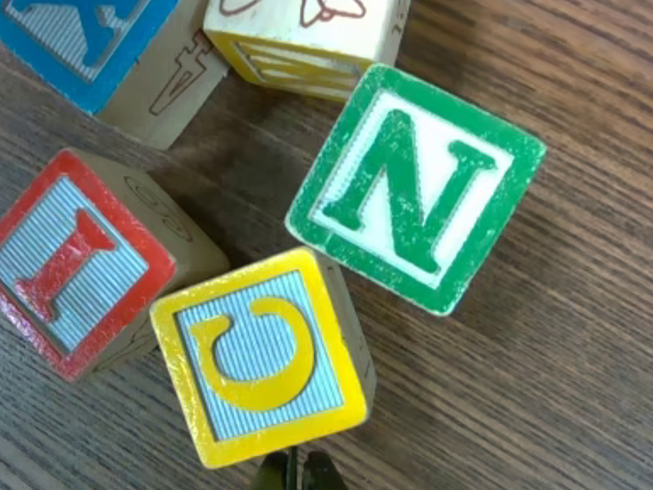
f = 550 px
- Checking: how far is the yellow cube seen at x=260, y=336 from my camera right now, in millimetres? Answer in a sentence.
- Seen from the camera, the yellow cube seen at x=260, y=336 lies at a depth of 86 mm.
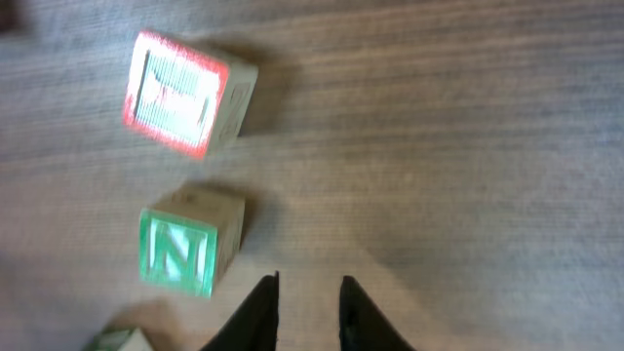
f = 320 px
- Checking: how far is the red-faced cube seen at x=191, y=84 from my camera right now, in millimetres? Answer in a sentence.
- Seen from the camera, the red-faced cube seen at x=191, y=84 lies at a depth of 93 mm.
